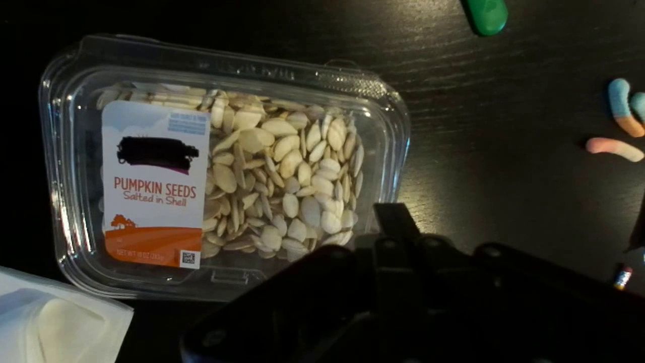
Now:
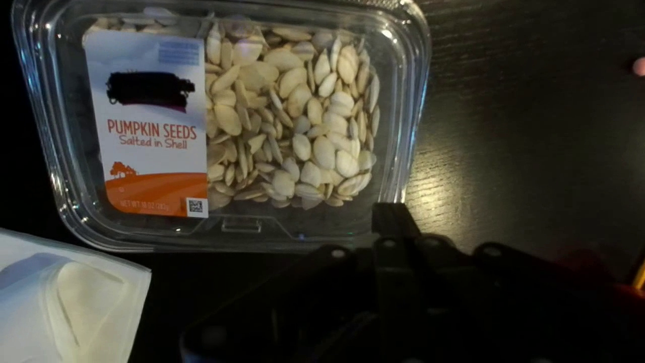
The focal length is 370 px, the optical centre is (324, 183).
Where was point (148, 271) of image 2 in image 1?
[130, 310]
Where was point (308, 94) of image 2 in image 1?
[299, 159]
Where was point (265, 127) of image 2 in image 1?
[259, 187]
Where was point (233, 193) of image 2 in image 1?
[222, 243]
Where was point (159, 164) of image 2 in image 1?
[158, 218]
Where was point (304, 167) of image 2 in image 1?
[291, 223]
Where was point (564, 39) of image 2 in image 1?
[527, 117]
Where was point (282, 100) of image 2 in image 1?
[275, 162]
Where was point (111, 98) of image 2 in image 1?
[120, 158]
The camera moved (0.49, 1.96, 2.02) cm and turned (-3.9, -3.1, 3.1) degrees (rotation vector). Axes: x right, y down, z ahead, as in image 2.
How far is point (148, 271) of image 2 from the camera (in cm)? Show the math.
Same point in image 1: (130, 310)
Lens distortion: small
Corrected for the turn = (130, 310) rotated by (3.9, 3.1, -3.1) degrees = (165, 289)
Parallax in y = 289 − 271 = 18 px
Pixels from centre = 289 − 183 = 106 px
Depth = (focal length × move down − pixels from centre × move ahead) ÷ parallax = (370 × 1.96 − 106 × 2.02) ÷ 18 = (725.2 − 214.12) ÷ 18 = 511.08 ÷ 18 = 28.4 cm
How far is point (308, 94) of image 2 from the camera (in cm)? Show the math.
Same point in image 1: (299, 159)
Lens distortion: small
Corrected for the turn = (299, 159) rotated by (3.9, 3.1, -3.1) degrees = (317, 135)
Parallax in y = 135 − 94 = 41 px
Pixels from centre = 135 − 183 = -48 px
Depth = (focal length × move down − pixels from centre × move ahead) ÷ parallax = (370 × 1.96 − (-48) × 2.02) ÷ 41 = (725.2 − (-96.96)) ÷ 41 = 822.16 ÷ 41 = 20.1 cm
